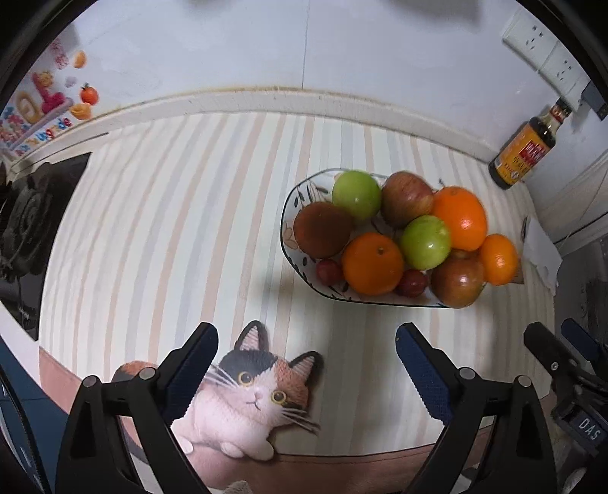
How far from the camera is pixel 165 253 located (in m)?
0.245

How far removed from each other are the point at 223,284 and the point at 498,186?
50.5cm

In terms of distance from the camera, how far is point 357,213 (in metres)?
0.225

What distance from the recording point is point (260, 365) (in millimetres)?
216

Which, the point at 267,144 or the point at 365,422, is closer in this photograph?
the point at 365,422

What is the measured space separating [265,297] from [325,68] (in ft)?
1.058

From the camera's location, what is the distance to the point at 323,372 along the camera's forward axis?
0.714 feet

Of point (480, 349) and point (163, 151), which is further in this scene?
point (163, 151)

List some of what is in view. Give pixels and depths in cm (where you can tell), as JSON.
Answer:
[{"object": "patterned bowl", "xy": [293, 198], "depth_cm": 24.8}, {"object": "soy sauce bottle", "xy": [523, 151]}, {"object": "black stove", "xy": [34, 228]}, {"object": "brown kiwi", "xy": [322, 229], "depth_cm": 20.4}]

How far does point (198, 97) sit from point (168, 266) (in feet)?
0.927

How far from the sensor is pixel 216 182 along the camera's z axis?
10.99 inches

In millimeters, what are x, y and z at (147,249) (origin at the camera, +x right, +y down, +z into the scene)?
(-199, -12, 245)

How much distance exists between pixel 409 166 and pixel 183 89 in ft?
1.302

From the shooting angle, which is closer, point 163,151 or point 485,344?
point 485,344

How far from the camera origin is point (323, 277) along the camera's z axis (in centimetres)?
21.9

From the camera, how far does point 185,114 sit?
0.320 m

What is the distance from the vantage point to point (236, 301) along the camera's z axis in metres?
0.235

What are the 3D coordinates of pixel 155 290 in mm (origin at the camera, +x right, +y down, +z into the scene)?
(-175, 36, 231)
